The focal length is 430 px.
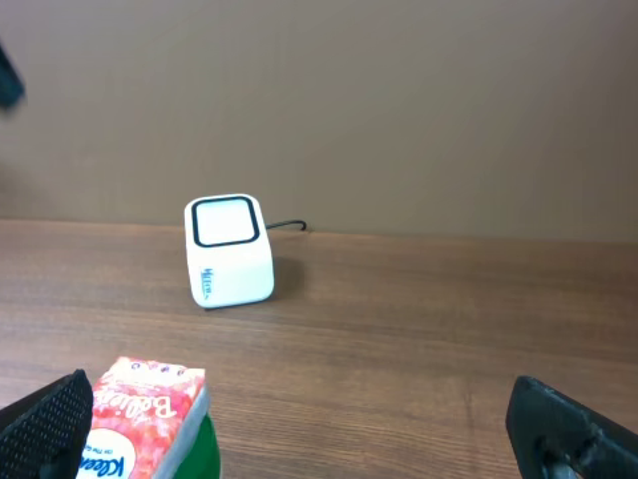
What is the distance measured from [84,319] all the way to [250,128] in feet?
1.066

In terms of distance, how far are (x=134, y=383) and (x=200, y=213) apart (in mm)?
317

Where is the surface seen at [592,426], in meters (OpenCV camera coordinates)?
(0.044, 0.030, 0.072)

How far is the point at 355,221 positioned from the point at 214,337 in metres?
0.297

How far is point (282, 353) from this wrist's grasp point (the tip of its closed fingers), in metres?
0.321

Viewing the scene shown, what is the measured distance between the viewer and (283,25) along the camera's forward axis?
53.8 centimetres

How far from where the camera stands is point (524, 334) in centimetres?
43.1

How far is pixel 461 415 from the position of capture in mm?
339

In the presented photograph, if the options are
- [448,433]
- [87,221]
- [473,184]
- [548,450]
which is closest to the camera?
[548,450]

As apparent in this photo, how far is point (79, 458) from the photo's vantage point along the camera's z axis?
0.088 m

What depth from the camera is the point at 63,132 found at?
0.641m

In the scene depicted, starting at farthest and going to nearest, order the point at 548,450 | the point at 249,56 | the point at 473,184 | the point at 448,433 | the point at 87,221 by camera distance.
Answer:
the point at 87,221 → the point at 473,184 → the point at 249,56 → the point at 448,433 → the point at 548,450

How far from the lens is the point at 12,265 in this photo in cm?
57.1

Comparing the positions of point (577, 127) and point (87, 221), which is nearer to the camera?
point (577, 127)

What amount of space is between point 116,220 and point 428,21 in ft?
1.803

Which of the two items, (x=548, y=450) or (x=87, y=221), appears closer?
(x=548, y=450)

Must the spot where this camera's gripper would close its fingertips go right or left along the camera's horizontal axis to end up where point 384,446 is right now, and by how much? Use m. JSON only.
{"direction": "right", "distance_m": 0.052}

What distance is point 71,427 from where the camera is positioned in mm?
84

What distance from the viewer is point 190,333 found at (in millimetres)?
434

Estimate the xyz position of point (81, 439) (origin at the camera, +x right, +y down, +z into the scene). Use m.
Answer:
(-0.050, 0.043, 0.089)

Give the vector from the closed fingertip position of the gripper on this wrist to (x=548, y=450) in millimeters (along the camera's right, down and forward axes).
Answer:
(48, 5, -12)

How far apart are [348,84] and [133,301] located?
14.90 inches

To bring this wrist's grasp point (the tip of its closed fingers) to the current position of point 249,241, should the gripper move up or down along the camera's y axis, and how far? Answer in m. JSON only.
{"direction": "up", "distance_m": 0.033}

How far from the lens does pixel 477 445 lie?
1.033 ft

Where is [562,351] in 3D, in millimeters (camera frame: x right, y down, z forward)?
(225, 104, 406)

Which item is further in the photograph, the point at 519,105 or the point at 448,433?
the point at 519,105

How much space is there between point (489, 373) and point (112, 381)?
1.013 feet
